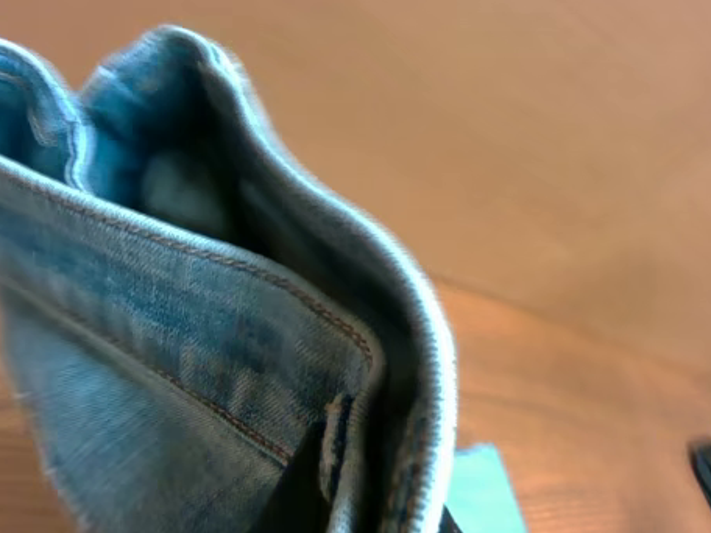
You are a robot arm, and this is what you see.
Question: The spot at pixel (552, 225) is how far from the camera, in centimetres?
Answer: ~61.0 cm

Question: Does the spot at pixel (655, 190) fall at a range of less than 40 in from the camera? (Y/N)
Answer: Y

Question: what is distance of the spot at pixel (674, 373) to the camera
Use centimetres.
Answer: ~93.2 cm

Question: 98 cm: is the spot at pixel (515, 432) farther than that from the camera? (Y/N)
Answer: N

